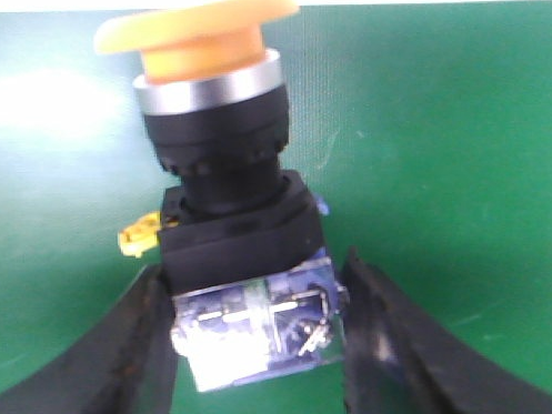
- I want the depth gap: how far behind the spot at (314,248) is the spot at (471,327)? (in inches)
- The depth of the spot at (471,327) exceeds that of the spot at (314,248) by 2.9 inches.
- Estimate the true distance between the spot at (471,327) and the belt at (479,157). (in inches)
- As the crow flies, the spot at (471,327) to the belt at (479,157) is 2.3 inches.
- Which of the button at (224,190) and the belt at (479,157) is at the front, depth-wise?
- Comparing how far the button at (224,190) and the belt at (479,157) are from the camera, the nearer is the button.
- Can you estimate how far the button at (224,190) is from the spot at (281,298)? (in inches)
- The distance separating the spot at (281,298) and the button at (224,190) is roughly 1.0 inches.
